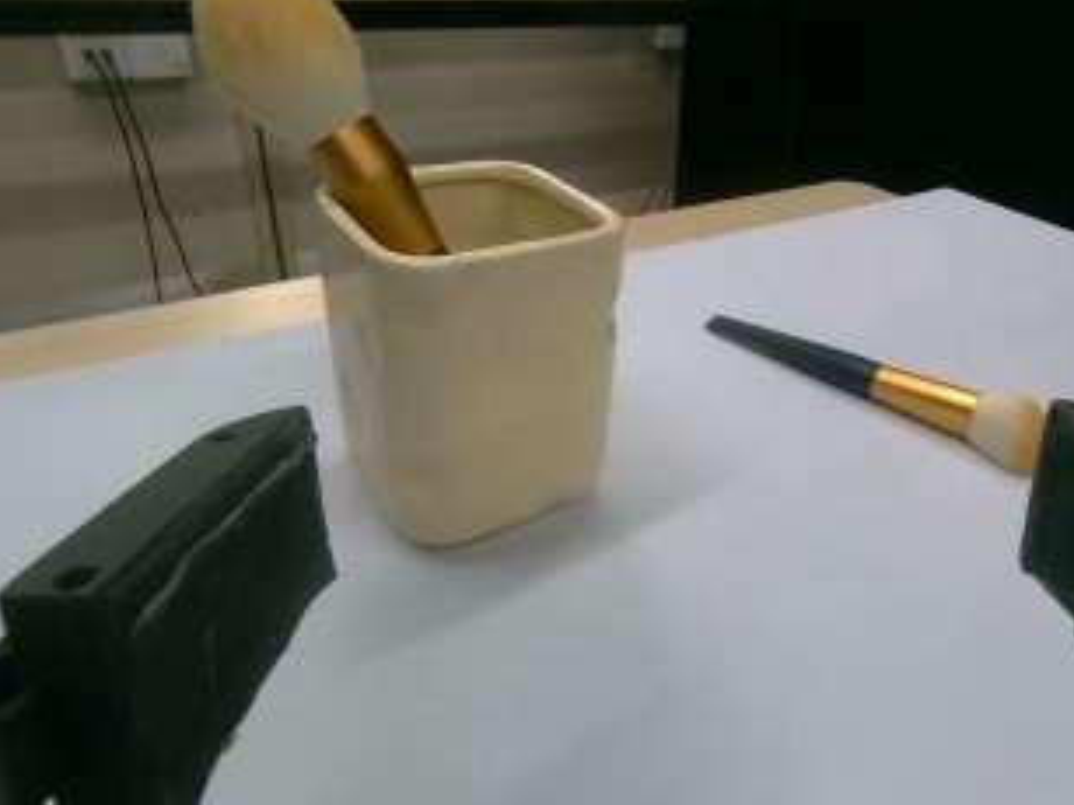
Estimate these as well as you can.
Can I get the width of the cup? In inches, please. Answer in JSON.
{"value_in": 3.6}

